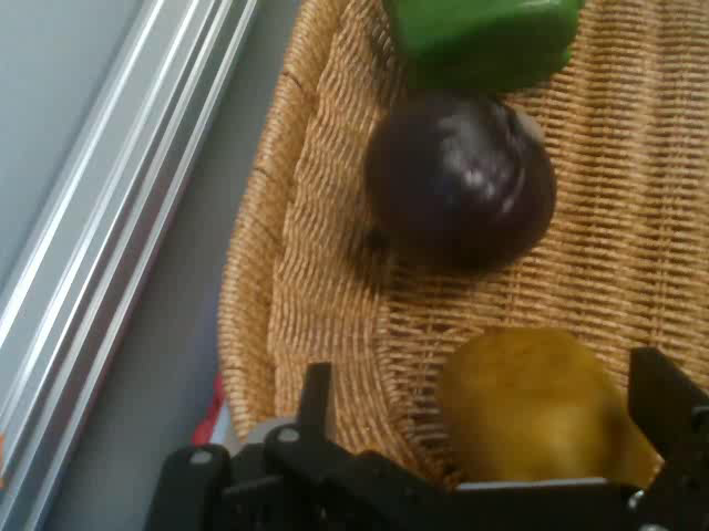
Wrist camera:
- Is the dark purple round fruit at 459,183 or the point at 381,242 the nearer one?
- the dark purple round fruit at 459,183
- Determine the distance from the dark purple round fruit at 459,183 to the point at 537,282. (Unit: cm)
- 6.2 cm
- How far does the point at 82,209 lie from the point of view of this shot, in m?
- 0.361 m
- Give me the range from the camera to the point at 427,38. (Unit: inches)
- 11.0 in
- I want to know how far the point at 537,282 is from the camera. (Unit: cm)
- 26.9 cm
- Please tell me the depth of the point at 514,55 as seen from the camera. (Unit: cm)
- 28.1 cm
